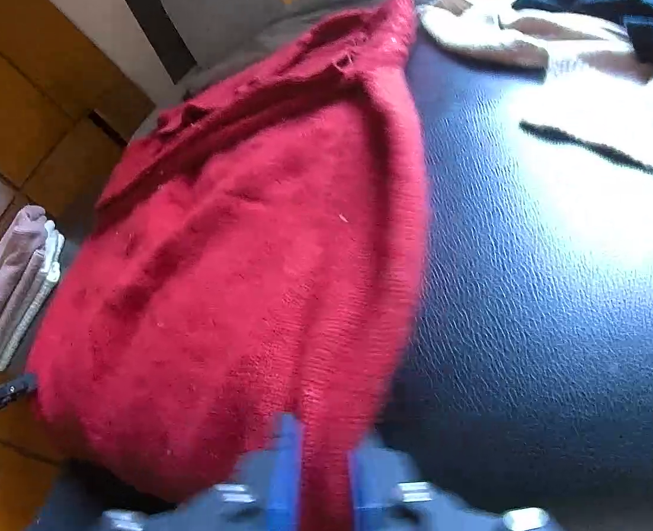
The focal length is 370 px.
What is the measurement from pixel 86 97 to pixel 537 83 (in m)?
1.613

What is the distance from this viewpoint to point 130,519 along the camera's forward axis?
5.8 cm

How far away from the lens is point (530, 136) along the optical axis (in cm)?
16.5

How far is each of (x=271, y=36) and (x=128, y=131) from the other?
909mm

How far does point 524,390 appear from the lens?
0.105 meters

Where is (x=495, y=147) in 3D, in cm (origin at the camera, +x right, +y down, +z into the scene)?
(8.7, -6.4, 17.1)

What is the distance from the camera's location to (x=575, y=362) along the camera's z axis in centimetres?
10.0

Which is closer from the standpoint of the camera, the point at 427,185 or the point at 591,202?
the point at 591,202

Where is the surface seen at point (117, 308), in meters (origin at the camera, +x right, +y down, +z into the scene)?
(-0.150, 0.026, 0.232)

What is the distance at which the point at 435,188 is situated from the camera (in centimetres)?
17.3

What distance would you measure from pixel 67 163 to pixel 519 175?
4.799ft

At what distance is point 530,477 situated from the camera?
0.297 ft

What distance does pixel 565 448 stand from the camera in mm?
88

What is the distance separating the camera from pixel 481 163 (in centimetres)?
17.0

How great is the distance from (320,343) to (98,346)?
18.6 cm

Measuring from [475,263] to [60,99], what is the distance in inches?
63.24

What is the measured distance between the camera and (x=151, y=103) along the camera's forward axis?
1502 mm

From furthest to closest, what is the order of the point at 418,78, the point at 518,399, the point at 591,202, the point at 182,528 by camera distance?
1. the point at 418,78
2. the point at 591,202
3. the point at 518,399
4. the point at 182,528

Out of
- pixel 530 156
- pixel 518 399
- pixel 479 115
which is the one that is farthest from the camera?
pixel 479 115

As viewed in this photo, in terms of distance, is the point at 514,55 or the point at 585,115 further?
the point at 514,55

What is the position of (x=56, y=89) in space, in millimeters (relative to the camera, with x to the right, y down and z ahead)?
(-1054, -766, 1051)

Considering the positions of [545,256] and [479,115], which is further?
[479,115]

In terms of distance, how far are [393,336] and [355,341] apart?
0.014 meters
